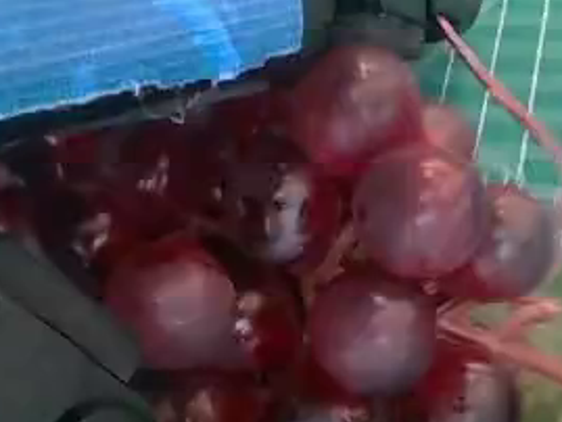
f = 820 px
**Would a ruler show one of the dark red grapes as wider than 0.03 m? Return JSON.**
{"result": false}

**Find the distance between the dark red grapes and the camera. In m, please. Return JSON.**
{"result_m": 0.106}

